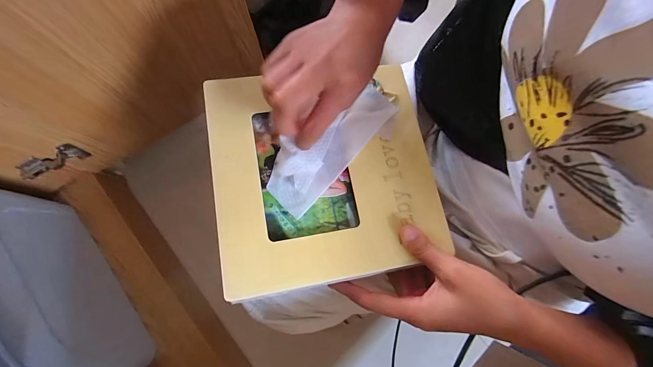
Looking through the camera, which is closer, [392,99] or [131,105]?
[392,99]

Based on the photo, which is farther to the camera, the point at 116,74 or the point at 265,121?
the point at 116,74

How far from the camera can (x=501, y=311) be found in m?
0.226

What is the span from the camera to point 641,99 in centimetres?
15.1

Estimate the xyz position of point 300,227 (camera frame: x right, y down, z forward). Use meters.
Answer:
(-0.023, 0.039, 0.271)

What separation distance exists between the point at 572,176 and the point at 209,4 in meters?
0.459

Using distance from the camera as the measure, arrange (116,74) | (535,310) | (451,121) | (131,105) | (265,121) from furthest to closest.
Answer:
(131,105) → (116,74) → (451,121) → (265,121) → (535,310)

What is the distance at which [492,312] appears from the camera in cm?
22.6

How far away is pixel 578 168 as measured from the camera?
185 millimetres

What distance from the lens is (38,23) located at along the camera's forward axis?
324mm

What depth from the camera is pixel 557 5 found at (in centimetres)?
17.9

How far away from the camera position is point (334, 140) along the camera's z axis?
0.287m

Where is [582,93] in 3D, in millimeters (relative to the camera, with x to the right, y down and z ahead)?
(144, -50, 172)

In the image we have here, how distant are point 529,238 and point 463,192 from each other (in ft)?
0.234

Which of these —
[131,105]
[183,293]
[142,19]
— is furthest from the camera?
[183,293]

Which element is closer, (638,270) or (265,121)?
(638,270)

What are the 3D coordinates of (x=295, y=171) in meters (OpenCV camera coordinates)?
(-0.027, -0.010, 0.268)

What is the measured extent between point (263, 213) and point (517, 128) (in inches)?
8.56

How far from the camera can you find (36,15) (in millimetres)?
317

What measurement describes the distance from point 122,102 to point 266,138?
1.106 feet

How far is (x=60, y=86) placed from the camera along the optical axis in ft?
1.308

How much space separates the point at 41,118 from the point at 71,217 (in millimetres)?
185

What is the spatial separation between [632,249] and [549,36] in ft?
0.428
